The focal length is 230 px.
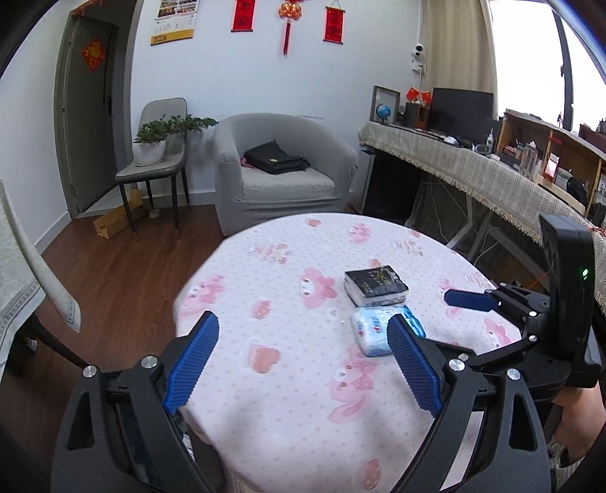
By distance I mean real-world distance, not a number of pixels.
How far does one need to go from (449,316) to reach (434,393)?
10.04 inches

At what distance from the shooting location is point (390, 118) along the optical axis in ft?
4.92

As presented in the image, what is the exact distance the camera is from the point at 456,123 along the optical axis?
113.0 cm

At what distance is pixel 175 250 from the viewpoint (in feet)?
3.79

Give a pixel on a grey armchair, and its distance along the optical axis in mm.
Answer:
[280, 178], 1109 mm

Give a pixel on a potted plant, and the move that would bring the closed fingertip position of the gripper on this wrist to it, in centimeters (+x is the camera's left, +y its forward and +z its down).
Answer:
(152, 146), offset (83.5, 88.3, -62.1)

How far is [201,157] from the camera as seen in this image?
4.758 feet

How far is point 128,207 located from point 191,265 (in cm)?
57.9

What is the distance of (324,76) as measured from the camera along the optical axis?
1284 mm

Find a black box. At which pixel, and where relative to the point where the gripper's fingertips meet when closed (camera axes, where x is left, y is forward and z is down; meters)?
[377,284], offset (-0.091, 0.134, 0.005)

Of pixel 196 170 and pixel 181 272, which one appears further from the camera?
pixel 196 170

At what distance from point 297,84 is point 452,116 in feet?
3.59

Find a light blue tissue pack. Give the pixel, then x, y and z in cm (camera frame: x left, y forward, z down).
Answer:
(369, 332), at (-6.9, 21.7, 8.1)

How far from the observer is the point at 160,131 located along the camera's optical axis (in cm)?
93.9

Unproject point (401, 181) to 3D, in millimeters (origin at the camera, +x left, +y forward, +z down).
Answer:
(-742, 1550, -511)

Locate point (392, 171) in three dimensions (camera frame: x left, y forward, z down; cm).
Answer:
(-65.2, 150.1, -56.4)

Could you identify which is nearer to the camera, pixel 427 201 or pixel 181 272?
pixel 181 272

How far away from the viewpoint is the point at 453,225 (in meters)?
1.32

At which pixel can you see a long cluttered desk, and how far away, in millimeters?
(474,167), 729 millimeters

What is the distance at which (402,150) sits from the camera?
1.19 m

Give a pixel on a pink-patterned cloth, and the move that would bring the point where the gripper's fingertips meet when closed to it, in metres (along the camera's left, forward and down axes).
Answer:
[288,379], offset (0.011, 0.056, 0.080)

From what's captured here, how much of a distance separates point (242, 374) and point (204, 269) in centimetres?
16.1

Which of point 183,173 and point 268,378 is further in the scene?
point 183,173
